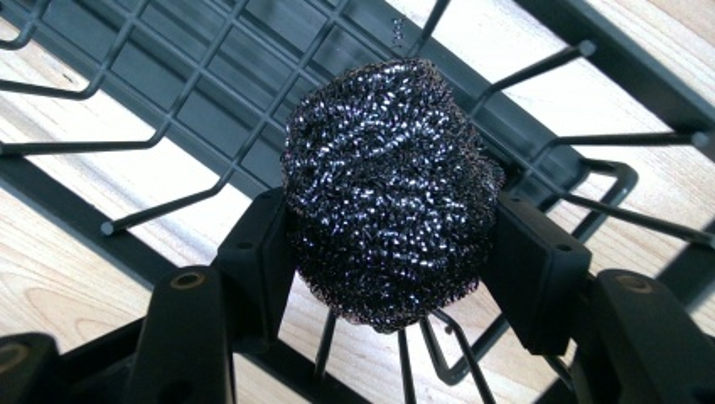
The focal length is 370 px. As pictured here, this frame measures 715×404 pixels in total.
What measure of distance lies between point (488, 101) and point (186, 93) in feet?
0.34

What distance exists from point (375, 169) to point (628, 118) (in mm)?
149

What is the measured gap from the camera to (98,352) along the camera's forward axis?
0.06 metres

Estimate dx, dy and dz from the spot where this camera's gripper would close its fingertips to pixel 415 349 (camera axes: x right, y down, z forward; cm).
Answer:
(2.1, 6.8, 7.2)

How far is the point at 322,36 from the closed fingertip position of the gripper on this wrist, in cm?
7.0

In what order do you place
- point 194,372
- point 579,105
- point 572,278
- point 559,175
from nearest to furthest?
point 194,372
point 572,278
point 559,175
point 579,105

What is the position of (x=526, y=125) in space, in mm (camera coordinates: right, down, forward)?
(59, -27, 128)

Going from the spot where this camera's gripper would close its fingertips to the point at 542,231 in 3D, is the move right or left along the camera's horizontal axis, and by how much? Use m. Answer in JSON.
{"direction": "right", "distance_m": 0.030}

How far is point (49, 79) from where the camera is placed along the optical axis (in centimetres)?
17.0

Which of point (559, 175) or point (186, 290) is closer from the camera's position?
point (186, 290)

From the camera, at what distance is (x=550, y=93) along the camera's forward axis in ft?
0.54

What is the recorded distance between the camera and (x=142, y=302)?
0.615ft

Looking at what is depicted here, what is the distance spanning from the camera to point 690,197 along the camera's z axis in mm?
167

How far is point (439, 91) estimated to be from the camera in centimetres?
8.0

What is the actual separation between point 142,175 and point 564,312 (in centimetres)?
18.1

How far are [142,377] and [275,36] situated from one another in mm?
118

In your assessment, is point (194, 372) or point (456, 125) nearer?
point (194, 372)

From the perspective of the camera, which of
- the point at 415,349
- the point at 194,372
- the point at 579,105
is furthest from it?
the point at 415,349

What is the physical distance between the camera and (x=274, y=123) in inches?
5.46

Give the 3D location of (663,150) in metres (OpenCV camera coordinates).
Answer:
(0.138, -0.023, 0.164)

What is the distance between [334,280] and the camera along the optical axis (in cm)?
8.1

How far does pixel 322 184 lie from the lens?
0.08m

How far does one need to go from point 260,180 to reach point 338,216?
0.09 m

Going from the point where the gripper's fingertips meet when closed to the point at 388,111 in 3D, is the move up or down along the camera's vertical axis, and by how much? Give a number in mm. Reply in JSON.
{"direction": "up", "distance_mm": 26}

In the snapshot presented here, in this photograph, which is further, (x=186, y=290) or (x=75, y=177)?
(x=75, y=177)

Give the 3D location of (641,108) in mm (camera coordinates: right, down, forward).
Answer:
(127, -42, 162)

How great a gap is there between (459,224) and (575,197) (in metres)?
0.06
